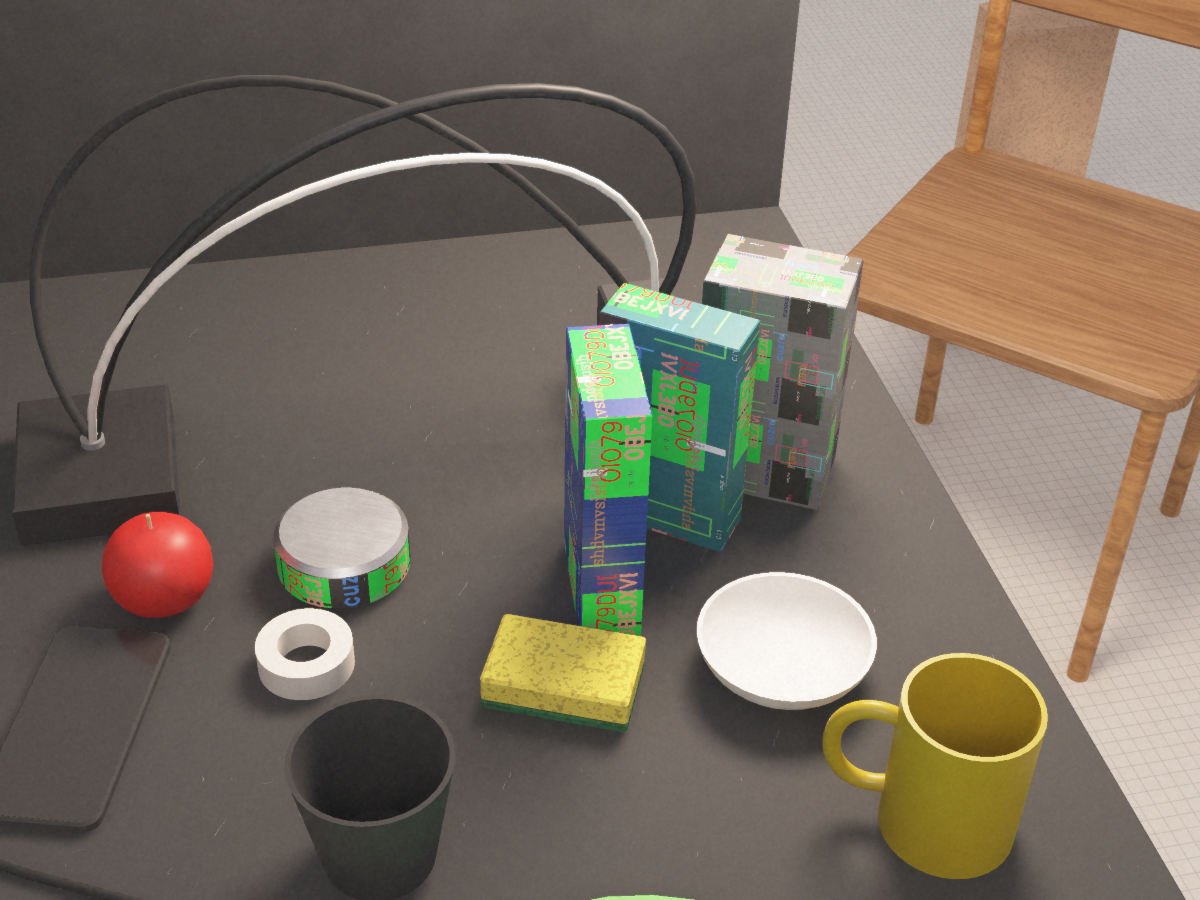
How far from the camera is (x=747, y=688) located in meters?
0.957

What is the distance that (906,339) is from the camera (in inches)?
105.48

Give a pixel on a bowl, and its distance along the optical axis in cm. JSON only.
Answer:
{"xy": [786, 640], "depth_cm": 102.3}

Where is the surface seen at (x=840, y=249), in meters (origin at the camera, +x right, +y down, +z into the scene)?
(0.419, -0.349, 2.886)

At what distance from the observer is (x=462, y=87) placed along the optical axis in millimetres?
1333

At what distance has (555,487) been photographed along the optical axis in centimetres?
113.7

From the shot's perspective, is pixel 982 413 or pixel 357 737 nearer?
pixel 357 737

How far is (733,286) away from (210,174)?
51.0 centimetres

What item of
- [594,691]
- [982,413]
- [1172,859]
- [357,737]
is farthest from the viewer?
[982,413]

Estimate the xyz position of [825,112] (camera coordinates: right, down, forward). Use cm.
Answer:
(44.6, -66.8, 327.8)

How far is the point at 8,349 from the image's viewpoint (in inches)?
49.12

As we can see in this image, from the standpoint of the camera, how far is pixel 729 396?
1.009 meters

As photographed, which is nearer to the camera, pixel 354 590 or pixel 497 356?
pixel 354 590

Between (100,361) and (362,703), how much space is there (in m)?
0.307

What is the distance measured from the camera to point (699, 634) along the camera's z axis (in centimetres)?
98.9

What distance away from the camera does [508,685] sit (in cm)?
96.3

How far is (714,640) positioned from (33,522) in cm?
44.5

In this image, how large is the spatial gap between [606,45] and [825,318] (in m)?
0.417
